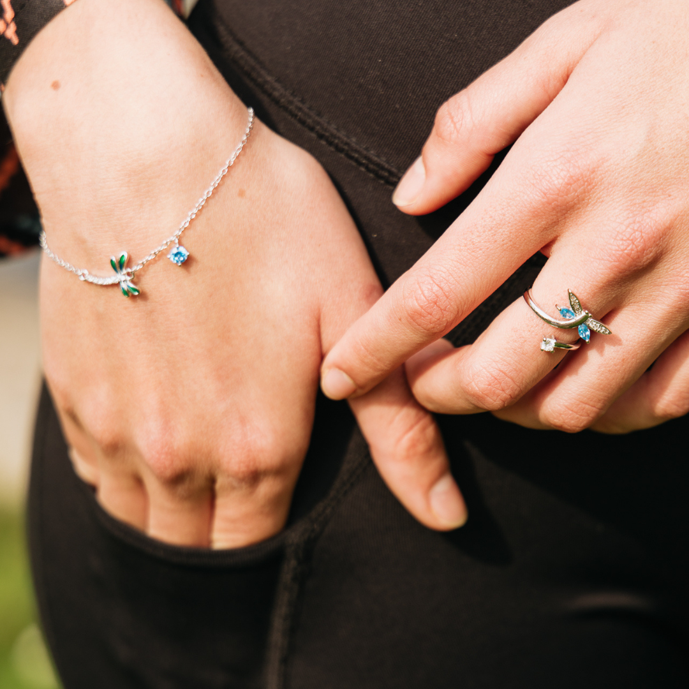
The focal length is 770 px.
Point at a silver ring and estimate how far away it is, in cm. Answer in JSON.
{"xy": [570, 317], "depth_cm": 18.6}
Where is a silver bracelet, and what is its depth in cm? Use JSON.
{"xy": [177, 250], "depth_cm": 19.8}
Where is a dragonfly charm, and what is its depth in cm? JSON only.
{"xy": [578, 314], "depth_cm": 18.5}
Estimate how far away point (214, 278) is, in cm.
20.2
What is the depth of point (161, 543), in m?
0.235
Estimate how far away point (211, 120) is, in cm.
19.6
